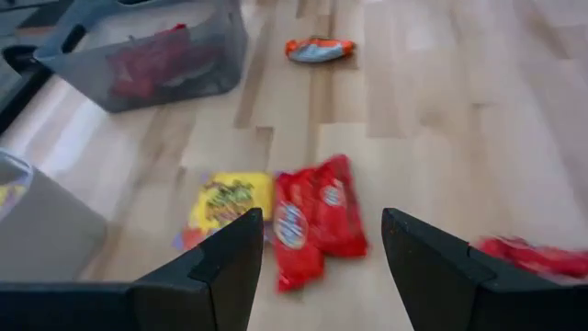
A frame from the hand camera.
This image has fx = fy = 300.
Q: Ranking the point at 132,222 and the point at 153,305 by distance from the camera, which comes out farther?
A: The point at 132,222
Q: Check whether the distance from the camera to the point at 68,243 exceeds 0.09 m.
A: Yes
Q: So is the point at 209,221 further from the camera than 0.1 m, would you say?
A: Yes
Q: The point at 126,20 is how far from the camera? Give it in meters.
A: 0.391 m
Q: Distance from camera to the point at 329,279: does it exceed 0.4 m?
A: No
